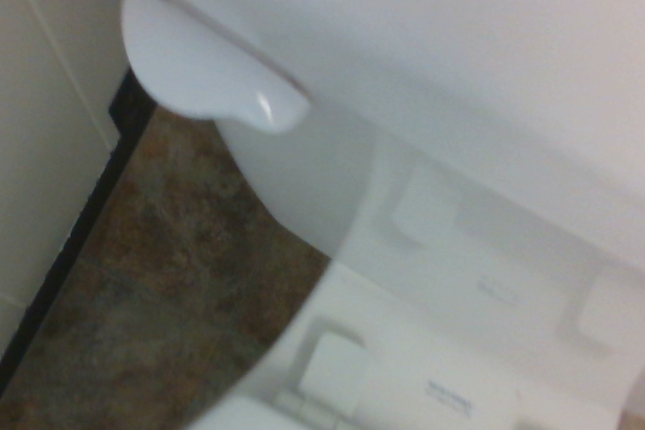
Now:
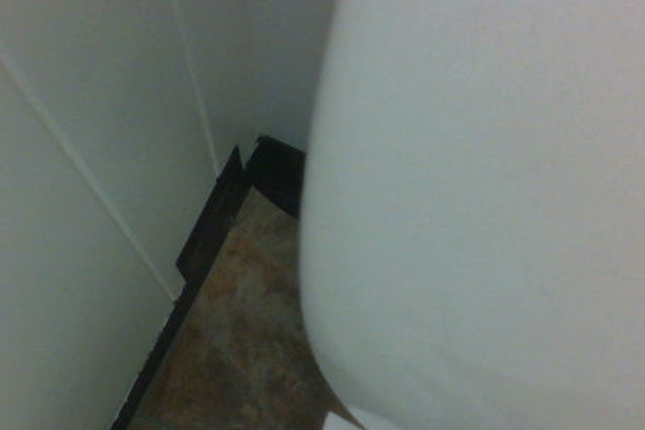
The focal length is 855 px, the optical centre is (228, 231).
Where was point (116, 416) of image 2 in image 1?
[61, 249]
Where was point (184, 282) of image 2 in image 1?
[119, 135]
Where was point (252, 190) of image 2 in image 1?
hidden
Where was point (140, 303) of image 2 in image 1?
[77, 138]
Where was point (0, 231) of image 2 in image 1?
out of view
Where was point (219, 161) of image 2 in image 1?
hidden
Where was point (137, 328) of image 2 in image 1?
[76, 164]
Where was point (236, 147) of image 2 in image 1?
hidden
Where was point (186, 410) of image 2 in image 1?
[124, 257]
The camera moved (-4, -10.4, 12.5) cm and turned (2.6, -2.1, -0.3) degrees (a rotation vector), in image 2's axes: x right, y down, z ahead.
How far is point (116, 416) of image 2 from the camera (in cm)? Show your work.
Same point in image 1: (61, 249)
Lens distortion: small
Without the rotation = (61, 249) rotated by (-2.6, 2.1, 0.3) degrees = (93, 287)
Disparity in y = 287 - 416 = -129 px
Pixels from centre = 287 - 231 = 56 px
Depth = (focal length * move down - pixels from centre * move ahead) / disparity = (855 * (-10.4) - 56 * 12.5) / (-129) = (-8892 - 700) / (-129) = -9592 / (-129) = 74.4 cm
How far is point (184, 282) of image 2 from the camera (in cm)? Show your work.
Same point in image 1: (119, 135)
Lens distortion: small
Without the rotation = (119, 135) rotated by (-2.6, 2.1, 0.3) degrees = (151, 174)
Disparity in y = 174 - 282 = -108 px
Pixels from centre = 174 - 231 = -57 px
Depth = (focal length * move down - pixels from centre * move ahead) / disparity = (855 * (-10.4) - (-57) * 12.5) / (-108) = (-8892 - (-712.5)) / (-108) = -8179.5 / (-108) = 75.7 cm
